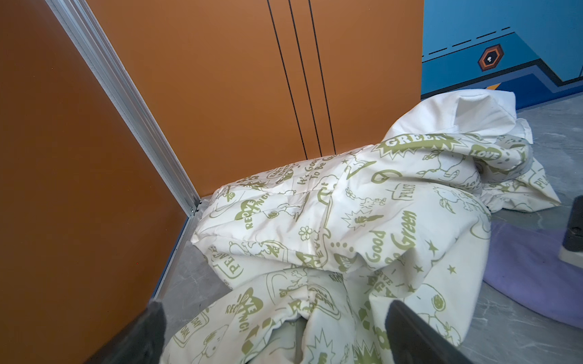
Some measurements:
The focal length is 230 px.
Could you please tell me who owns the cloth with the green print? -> I can't tell from the photo who owns the cloth.
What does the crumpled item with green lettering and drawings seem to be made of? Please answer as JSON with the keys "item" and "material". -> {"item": "crumpled item with green lettering and drawings", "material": "fabric"}
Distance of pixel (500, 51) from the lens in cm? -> 50.0 cm
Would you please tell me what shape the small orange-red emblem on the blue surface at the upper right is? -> The emblem is roughly hexagonal.
